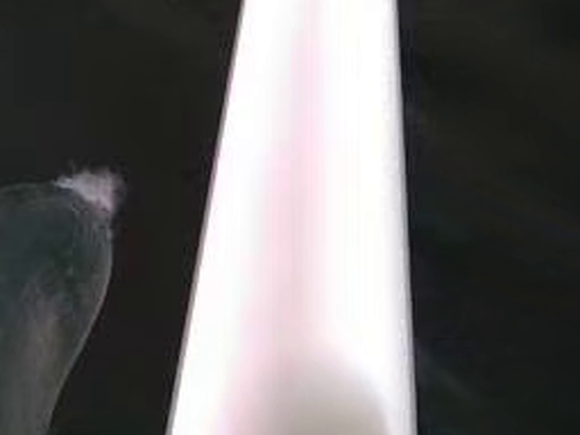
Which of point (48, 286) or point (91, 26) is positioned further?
point (91, 26)

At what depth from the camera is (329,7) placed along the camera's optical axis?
0.544 feet

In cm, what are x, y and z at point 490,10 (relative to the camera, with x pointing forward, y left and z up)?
(20.2, -4.5, 4.7)

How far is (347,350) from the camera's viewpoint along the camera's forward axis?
4.96 inches

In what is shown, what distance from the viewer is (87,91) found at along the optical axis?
212 millimetres

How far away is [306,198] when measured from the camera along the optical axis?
0.141 metres

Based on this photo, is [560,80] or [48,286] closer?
[48,286]

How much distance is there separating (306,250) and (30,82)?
11.1cm

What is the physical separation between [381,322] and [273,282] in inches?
0.65

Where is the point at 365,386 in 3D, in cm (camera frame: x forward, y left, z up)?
(12.4, -1.0, -2.2)

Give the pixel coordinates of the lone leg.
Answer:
(325, 46)

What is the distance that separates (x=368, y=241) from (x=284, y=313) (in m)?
0.018

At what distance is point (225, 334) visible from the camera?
5.15 inches

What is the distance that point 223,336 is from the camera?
0.131m

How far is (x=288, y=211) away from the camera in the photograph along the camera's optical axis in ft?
0.460

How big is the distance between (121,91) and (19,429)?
0.468ft

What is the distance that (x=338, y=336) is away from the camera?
0.127 meters
